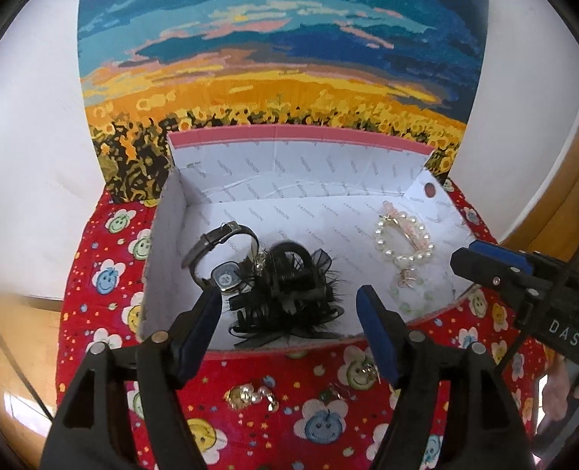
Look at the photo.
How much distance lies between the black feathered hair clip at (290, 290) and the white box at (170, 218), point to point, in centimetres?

12.2

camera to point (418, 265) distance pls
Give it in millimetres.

205

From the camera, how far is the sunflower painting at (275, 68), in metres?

0.170

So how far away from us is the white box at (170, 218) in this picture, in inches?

7.1

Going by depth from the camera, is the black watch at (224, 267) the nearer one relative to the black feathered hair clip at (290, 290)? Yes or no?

No.

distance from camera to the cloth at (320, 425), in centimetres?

11.8

